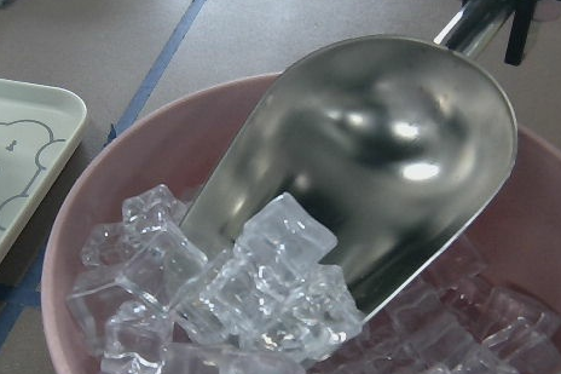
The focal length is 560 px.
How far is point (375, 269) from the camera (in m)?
0.198
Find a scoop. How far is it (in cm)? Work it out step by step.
Pixel: (385, 132)
Opposite edges: (309, 55), (473, 218)
Size in the image = sqrt((473 - 309)^2 + (218 - 55)^2) = 231 px
Actual size ≈ 8.6 cm
Distance from the camera = focal length * actual size / size in the image = 560 * 8.6 / 231 = 20.8 cm
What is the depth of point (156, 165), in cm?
24.1
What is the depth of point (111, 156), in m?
0.222
